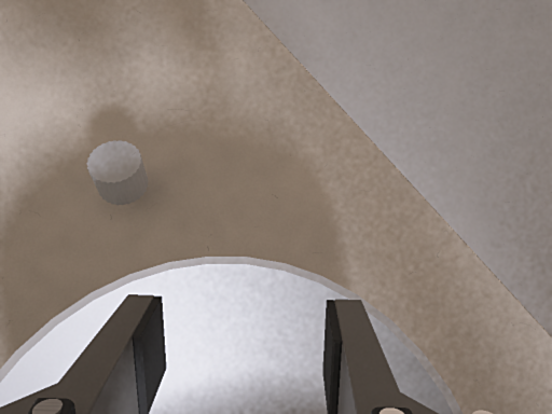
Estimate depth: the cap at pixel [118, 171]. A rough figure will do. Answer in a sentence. From where the picture was taken, the cap at pixel [118, 171] is about 24 centimeters away.
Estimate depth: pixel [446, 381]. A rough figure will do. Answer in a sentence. From where the picture was taken, pixel [446, 381] is about 21 centimeters away.
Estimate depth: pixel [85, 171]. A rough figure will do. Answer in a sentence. From where the picture was taken, pixel [85, 171] is about 26 centimeters away.
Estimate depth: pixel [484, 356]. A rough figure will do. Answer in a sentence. From where the picture was taken, pixel [484, 356] is about 22 centimeters away.
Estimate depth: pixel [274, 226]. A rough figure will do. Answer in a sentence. From where the picture was taken, pixel [274, 226] is about 25 centimeters away.
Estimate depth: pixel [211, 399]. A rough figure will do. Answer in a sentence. From where the picture was taken, pixel [211, 399] is about 20 centimeters away.
